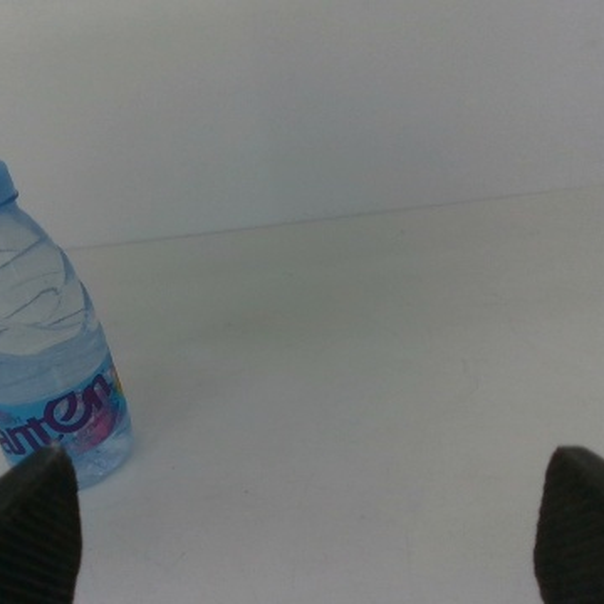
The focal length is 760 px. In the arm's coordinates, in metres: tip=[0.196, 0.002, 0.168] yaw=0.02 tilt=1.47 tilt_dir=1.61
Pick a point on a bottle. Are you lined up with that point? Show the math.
Bottle: at (36, 353)
Where the gripper would land, going straight down: below the picture
Offset right in the picture ≈ -0.125 m
Offset up in the picture ≈ 0.205 m
Picture right, in the arm's axes = (cos(yaw), sin(yaw)) = (cos(0.02), sin(0.02)) = (1.000, 0.020)
Picture up, in the arm's axes = (-sin(yaw), cos(yaw)) = (-0.020, 1.000)
Move = offset right * picture right + offset up * picture up = -0.125 * (1.000, 0.020) + 0.205 * (-0.020, 1.000) = (-0.129, 0.202) m
Goal = tip + move = (0.196, 0.002) + (-0.129, 0.202) = (0.067, 0.204) m
Distance to move = sqrt((-0.129)^2 + 0.202^2) = 0.240 m
Lined up (within 0.02 m)? 0.240 >= 0.02, so no
